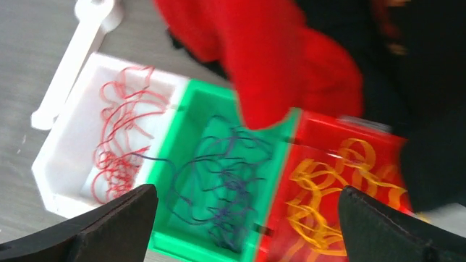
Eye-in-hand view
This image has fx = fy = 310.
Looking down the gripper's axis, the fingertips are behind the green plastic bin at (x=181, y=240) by 5 centimeters.
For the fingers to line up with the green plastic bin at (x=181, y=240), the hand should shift 7 centimeters to the left.
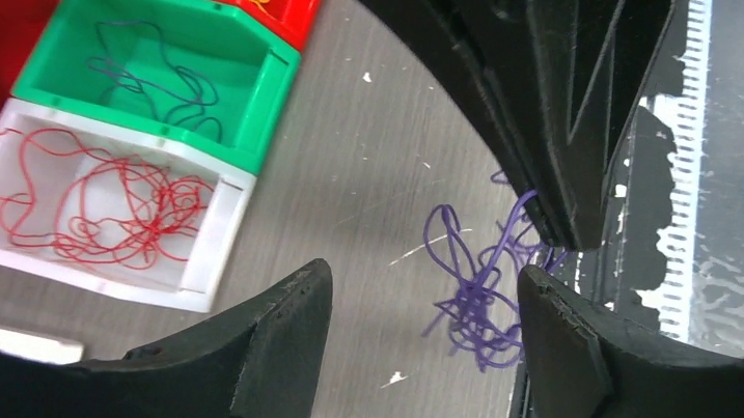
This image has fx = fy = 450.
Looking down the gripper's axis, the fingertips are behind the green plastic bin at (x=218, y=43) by 30 centimeters.
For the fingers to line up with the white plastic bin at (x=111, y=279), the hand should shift 23 centimeters to the left.
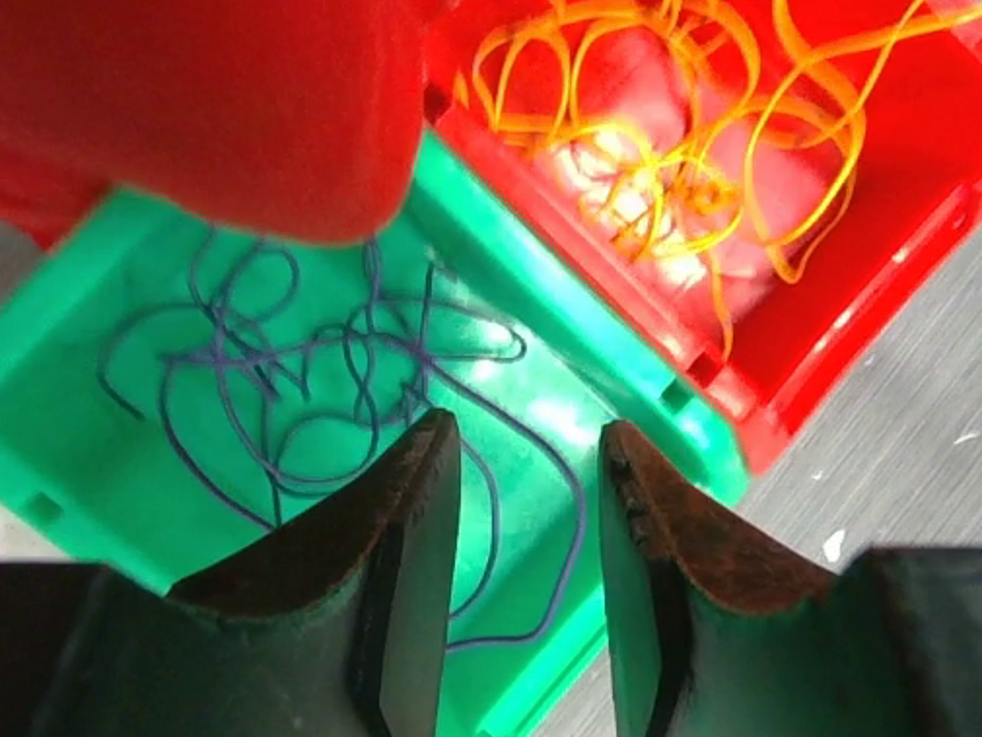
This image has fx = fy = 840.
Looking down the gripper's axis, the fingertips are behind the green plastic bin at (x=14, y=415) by 2 centimeters.
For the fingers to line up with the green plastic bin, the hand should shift 11 centimeters to the left.
